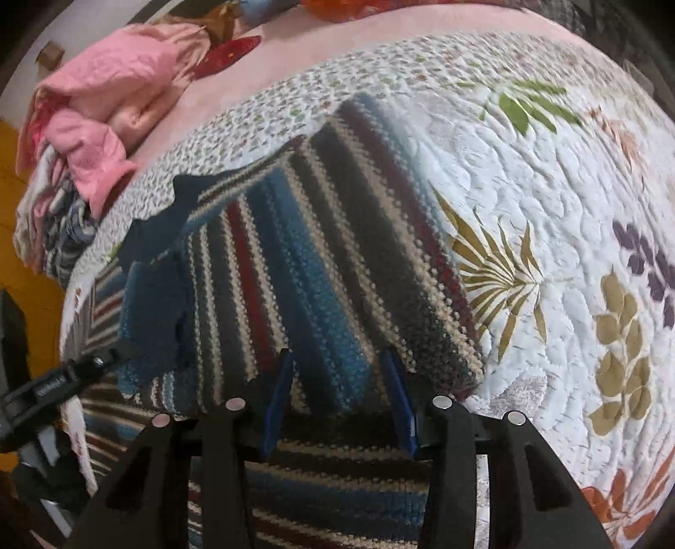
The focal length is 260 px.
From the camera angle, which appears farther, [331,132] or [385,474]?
[331,132]

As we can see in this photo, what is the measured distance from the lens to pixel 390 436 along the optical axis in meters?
0.107

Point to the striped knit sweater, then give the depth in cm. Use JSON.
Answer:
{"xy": [295, 262], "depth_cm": 14.1}

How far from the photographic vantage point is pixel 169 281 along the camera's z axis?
0.186 m

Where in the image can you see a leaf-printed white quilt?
(548, 168)

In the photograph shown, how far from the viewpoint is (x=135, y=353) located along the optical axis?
0.159m

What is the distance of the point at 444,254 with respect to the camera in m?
0.099

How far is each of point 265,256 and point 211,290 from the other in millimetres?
53

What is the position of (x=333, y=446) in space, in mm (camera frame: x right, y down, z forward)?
(-2, 82, 116)

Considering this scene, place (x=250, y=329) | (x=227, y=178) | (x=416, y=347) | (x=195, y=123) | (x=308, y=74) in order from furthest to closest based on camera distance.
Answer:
(x=195, y=123), (x=308, y=74), (x=227, y=178), (x=250, y=329), (x=416, y=347)

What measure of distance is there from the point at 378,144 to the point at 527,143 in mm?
120

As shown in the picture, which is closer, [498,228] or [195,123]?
[498,228]

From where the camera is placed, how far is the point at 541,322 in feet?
0.333

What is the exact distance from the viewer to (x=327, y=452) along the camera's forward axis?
116mm

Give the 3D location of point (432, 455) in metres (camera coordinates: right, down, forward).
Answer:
(0.029, 0.051, 0.063)

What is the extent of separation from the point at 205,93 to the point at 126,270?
449 millimetres

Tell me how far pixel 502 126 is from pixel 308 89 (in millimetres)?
217

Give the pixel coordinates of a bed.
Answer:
(379, 25)

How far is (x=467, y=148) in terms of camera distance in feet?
0.468

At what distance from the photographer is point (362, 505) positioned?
0.099 m
